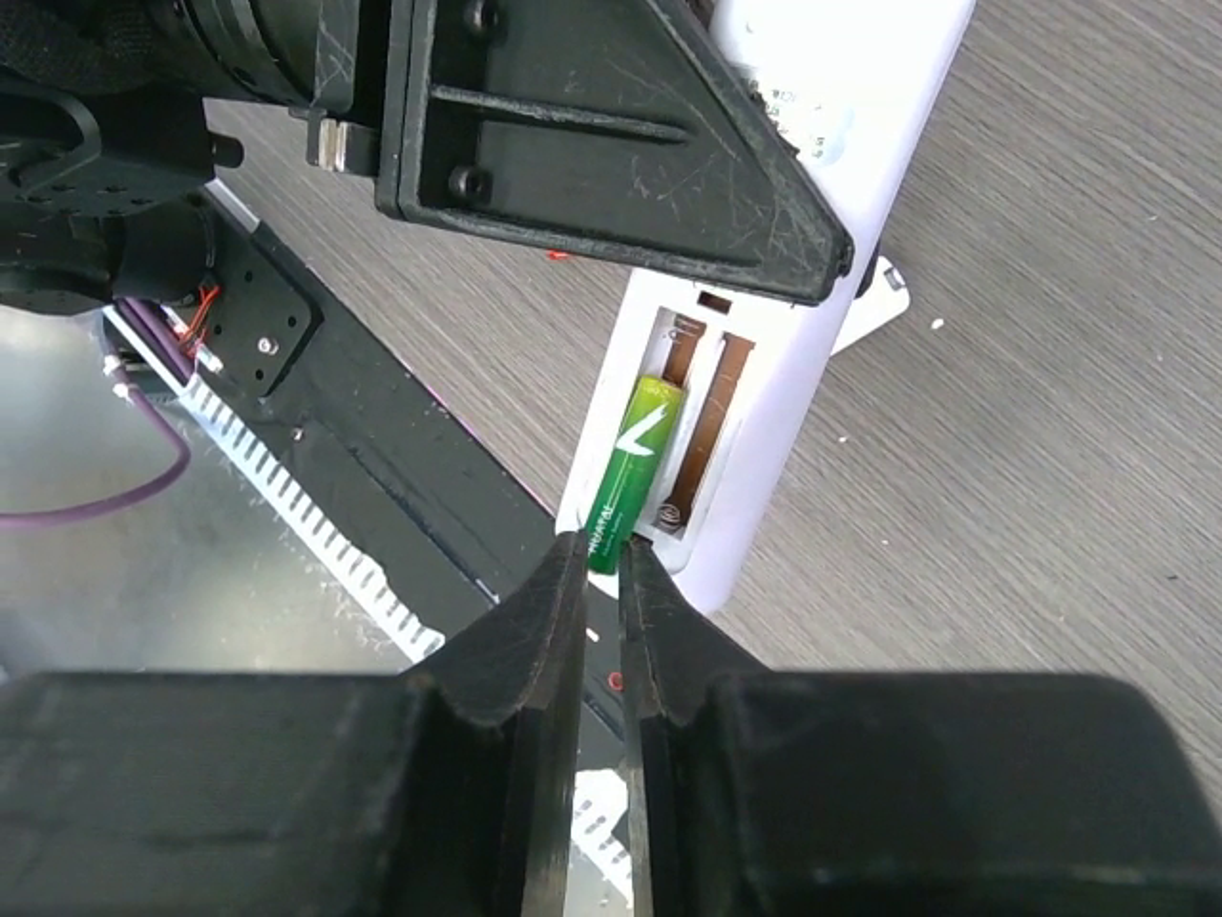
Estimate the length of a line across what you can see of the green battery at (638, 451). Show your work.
Actual span ≈ 4.3 cm
Endpoints: (596, 572), (664, 381)
Span in the image = √((664 − 596)² + (572 − 381)²) = 203 px
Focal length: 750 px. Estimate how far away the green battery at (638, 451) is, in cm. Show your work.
Depth = focal length × actual span / span in the image = 750 × 4.3 / 203 = 15.9 cm
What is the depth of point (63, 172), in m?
0.210
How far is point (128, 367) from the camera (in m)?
0.477
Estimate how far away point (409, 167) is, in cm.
13.9
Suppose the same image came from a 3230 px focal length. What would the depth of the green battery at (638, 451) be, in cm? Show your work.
Depth = focal length × actual span / span in the image = 3230 × 4.3 / 203 = 68.4 cm
